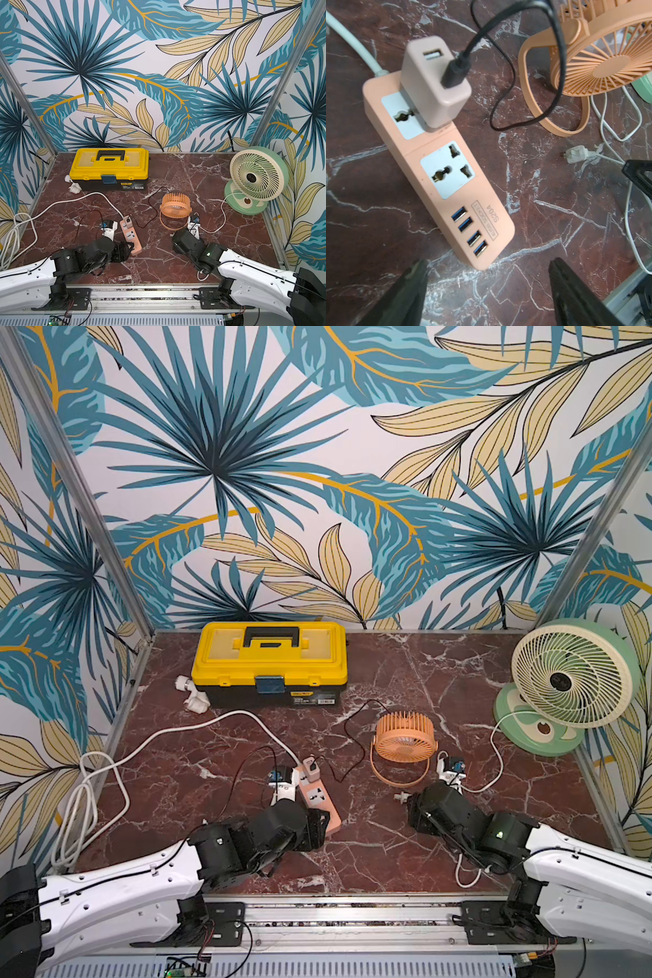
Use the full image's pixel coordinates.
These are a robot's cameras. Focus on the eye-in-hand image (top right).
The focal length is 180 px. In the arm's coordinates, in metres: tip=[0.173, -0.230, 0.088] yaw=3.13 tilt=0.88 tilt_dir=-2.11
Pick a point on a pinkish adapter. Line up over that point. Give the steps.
Pinkish adapter: pixel (435, 84)
Going straight down, the gripper lands at: (441, 245)
Offset right in the picture ≈ -0.033 m
Offset up in the picture ≈ 0.092 m
Picture right, in the arm's axes = (cos(yaw), sin(yaw)) = (cos(3.13), sin(3.13)) = (-1.000, 0.012)
Picture up, in the arm's axes = (-sin(yaw), cos(yaw)) = (-0.012, -1.000)
Move = offset right × picture right + offset up × picture up = -0.033 × (-1.000, 0.012) + 0.092 × (-0.012, -1.000) = (0.032, -0.092) m
Target = tip + move = (0.173, -0.230) + (0.032, -0.092) = (0.205, -0.322) m
Distance to move = √(0.032² + (-0.092)²) = 0.097 m
Lined up before the move (within 0.02 m)? 0.097 ≥ 0.02, so no
